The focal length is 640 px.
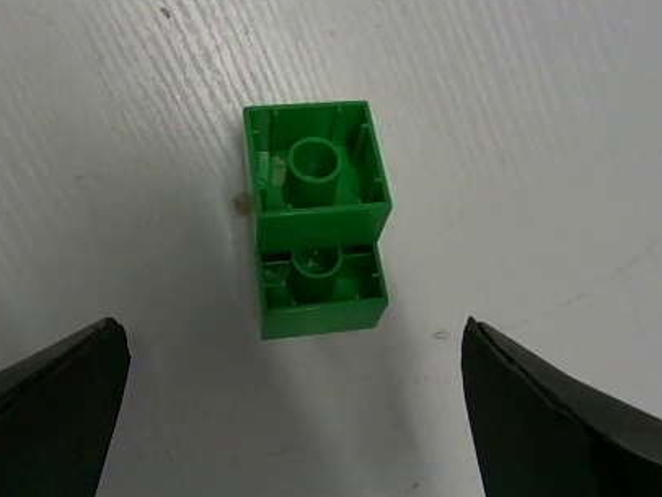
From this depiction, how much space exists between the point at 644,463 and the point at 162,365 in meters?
0.142

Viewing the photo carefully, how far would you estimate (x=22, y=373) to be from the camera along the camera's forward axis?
0.105 meters

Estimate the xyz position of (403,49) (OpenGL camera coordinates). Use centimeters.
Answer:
(2.1, 5.8, -18.7)

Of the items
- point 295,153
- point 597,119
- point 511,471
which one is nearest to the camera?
point 511,471

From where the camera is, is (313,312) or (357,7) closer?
(313,312)

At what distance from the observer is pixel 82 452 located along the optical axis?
0.120 m

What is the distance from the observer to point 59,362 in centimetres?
11.1

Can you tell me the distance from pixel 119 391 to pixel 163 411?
45mm

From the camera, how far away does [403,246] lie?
0.194m

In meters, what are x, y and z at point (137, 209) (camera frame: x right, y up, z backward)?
(-0.054, 0.011, -0.178)

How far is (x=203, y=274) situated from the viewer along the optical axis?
18.3cm

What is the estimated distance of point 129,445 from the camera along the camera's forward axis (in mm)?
185

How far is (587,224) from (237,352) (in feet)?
0.385

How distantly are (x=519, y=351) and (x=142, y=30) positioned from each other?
5.01 inches

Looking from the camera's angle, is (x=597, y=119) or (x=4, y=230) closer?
(x=4, y=230)

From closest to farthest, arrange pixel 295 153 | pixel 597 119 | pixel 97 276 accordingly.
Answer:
1. pixel 295 153
2. pixel 97 276
3. pixel 597 119

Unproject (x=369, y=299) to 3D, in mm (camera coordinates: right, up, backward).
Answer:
(9, -13, -159)

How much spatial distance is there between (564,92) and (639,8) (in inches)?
1.39

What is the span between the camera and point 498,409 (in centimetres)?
11.9

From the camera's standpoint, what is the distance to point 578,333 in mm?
209

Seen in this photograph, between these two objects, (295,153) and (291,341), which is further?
(291,341)

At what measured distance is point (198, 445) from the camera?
18.9cm

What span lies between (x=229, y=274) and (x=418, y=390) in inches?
2.74
